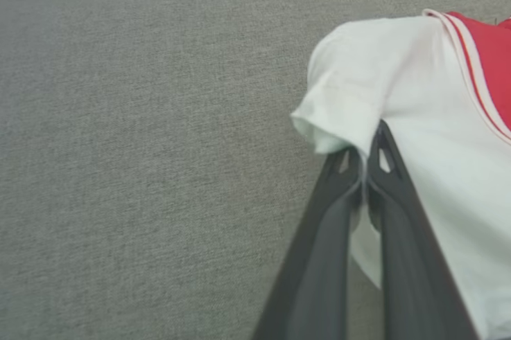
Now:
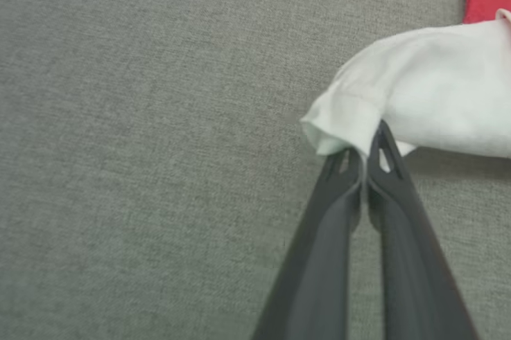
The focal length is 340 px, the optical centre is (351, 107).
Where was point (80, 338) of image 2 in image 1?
out of view
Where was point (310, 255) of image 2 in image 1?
on the gripper
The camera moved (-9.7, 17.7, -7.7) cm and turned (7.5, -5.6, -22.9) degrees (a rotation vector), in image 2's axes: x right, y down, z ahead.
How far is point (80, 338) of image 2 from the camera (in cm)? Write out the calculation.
In image 1: out of view, so can't triangulate
Depth by eye ≈ 10.3 cm
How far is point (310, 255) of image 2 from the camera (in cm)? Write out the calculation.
In image 1: it moves with the camera, so can't triangulate
Depth by eye ≈ 6.1 cm
